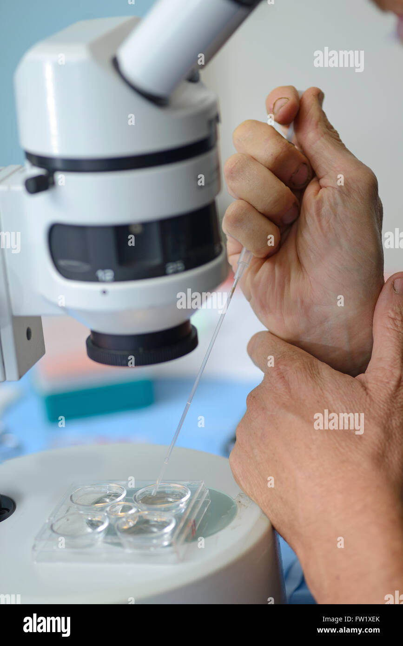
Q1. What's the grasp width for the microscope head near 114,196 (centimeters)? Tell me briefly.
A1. Measured across, the microscope head near 114,196 comes to 10.2 centimeters.

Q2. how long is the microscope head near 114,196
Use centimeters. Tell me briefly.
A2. Tip to tip, the microscope head near 114,196 measures about 16.6 centimeters.

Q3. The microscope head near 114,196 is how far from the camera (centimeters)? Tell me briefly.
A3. Seen from the camera, the microscope head near 114,196 lies at a depth of 44.8 centimeters.

